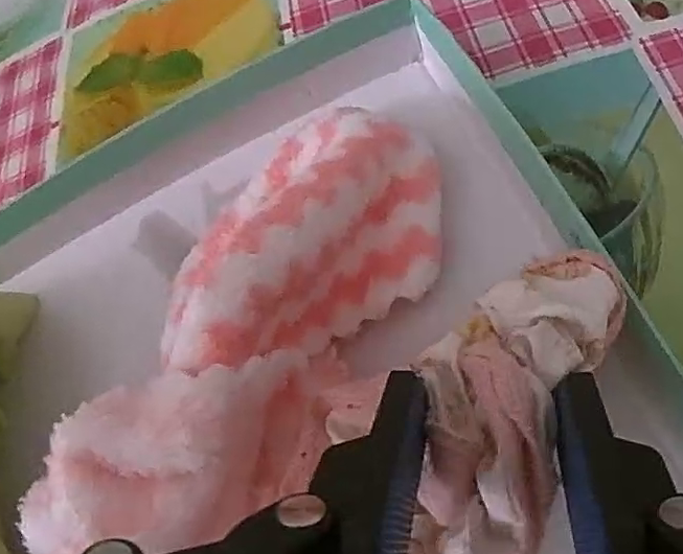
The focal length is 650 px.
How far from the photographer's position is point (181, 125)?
21.4cm

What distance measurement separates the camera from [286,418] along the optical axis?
0.144 metres

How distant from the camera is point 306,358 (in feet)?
0.522

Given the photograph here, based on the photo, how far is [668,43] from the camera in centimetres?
19.3

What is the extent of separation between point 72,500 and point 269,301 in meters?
0.064

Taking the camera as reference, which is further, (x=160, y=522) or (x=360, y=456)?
(x=160, y=522)

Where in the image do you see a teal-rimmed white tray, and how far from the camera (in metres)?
(431, 24), 0.192 metres

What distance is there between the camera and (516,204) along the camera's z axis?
182 millimetres

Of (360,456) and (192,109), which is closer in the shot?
(360,456)

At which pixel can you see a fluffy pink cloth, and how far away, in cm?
(159,447), 12.9 cm

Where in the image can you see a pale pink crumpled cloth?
(525,353)

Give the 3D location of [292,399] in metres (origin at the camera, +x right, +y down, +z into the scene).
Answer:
(-0.012, 0.028, 0.147)

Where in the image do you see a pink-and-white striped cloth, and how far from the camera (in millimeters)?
(316, 238), 155 millimeters

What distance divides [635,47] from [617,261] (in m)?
0.084

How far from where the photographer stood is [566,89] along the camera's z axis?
0.653 ft

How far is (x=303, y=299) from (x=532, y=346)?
59mm

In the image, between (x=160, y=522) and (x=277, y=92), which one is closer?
(x=160, y=522)

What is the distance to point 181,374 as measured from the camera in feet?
0.436

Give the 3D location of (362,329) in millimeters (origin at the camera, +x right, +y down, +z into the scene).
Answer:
(6, 15, 182)

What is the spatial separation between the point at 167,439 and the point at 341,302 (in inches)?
2.44

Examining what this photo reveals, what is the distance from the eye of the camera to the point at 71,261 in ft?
0.754
